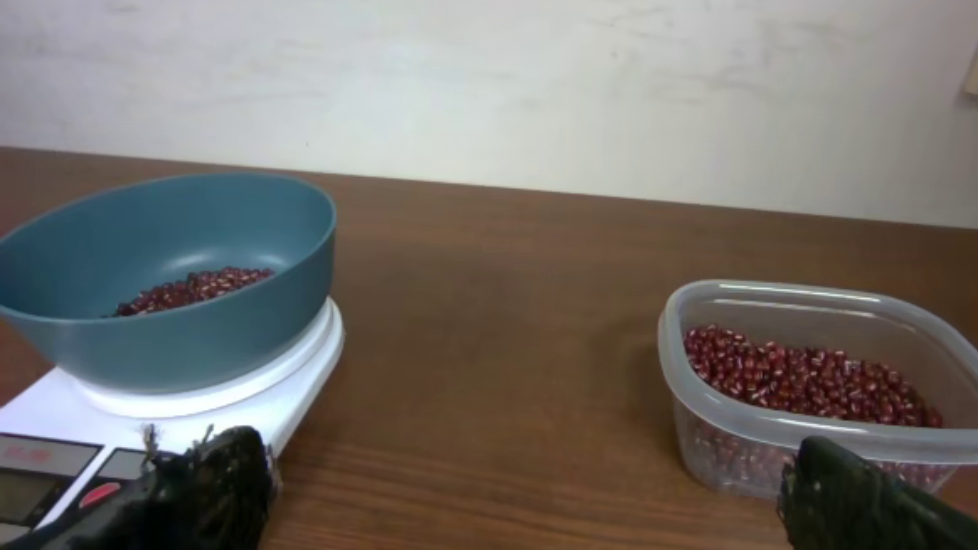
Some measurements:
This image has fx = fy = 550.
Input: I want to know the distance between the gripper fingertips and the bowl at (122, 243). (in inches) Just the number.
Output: 14.3
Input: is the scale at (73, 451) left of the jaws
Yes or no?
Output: yes
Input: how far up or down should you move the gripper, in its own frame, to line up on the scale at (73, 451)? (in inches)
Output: 5.0 down
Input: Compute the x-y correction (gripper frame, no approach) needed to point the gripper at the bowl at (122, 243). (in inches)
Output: 10.3 left; 2.4 down
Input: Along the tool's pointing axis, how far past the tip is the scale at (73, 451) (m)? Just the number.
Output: 0.131
